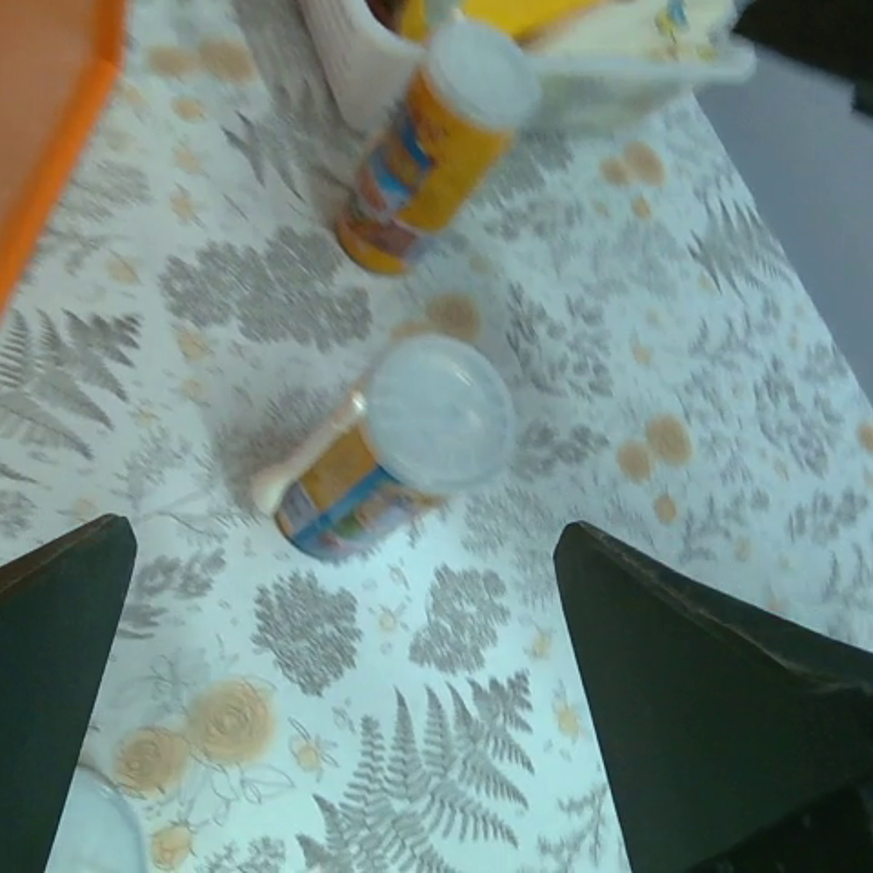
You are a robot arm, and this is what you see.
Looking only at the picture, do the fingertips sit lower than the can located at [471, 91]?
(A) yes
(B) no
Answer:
(A) yes
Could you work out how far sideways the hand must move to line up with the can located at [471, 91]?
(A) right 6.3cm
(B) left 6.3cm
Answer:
(A) right 6.3cm
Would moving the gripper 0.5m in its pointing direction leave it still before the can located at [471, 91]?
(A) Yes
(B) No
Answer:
(B) No
